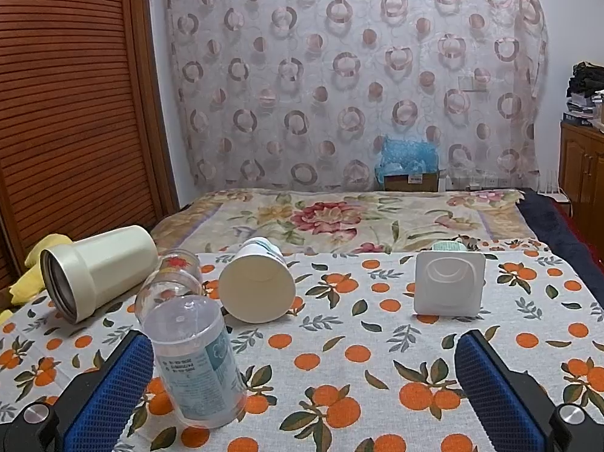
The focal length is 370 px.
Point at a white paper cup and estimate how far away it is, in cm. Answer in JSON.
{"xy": [257, 286], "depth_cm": 33.6}
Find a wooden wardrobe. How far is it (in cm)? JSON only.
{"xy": [31, 23], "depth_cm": 73.7}
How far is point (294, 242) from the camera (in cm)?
118.2
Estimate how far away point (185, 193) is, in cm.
243.5
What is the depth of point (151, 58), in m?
1.908
